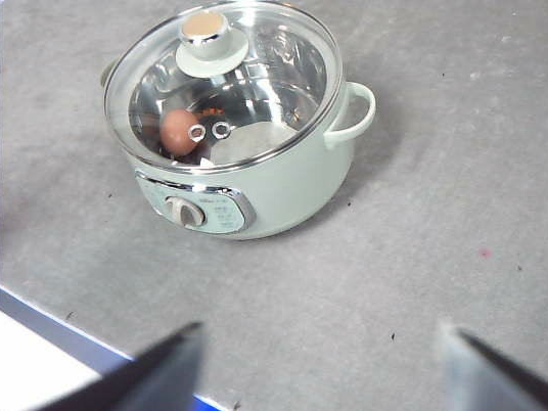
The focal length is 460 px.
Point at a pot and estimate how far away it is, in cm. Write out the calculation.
Location: (273, 195)
Edges: (138, 184), (339, 50)
Size in the image = sqrt((339 - 138)^2 + (184 - 50)^2) = 242 px
Real size: about 23.9 cm
Distance = focal length * real size / size in the image = 460 * 23.9 / 242 = 45.4 cm
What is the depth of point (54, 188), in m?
0.584
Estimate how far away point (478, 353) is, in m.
0.110
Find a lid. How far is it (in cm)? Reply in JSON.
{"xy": [226, 86], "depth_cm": 52.8}
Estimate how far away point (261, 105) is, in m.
0.556
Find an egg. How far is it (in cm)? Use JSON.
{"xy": [178, 132], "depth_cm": 49.3}
